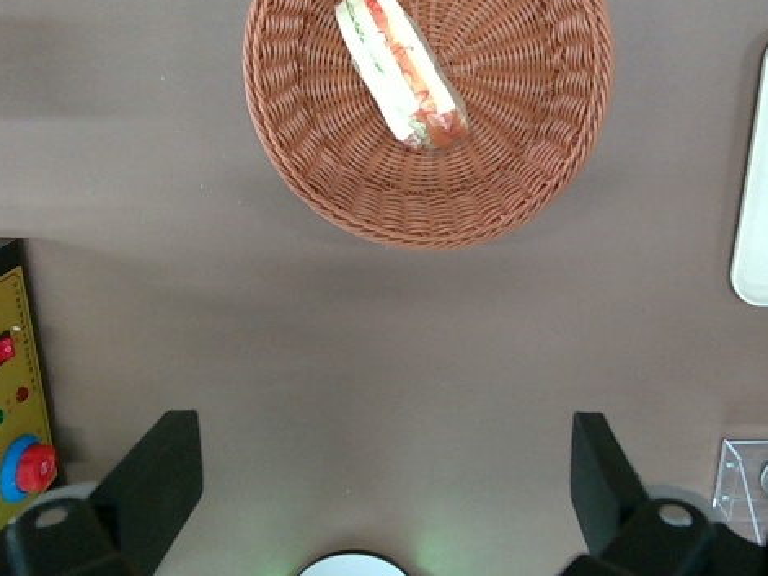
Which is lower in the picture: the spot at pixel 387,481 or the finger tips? The spot at pixel 387,481
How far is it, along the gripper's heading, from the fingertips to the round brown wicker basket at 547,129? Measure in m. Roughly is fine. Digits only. 0.40
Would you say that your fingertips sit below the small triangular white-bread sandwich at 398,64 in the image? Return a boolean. True
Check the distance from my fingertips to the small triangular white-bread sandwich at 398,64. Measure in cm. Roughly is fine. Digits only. 33
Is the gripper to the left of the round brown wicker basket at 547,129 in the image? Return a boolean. True
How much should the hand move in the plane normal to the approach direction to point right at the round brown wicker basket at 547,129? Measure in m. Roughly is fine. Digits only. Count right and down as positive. 0.11, -0.06
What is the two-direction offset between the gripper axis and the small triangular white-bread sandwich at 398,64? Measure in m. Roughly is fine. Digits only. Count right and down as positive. -0.01, -0.11
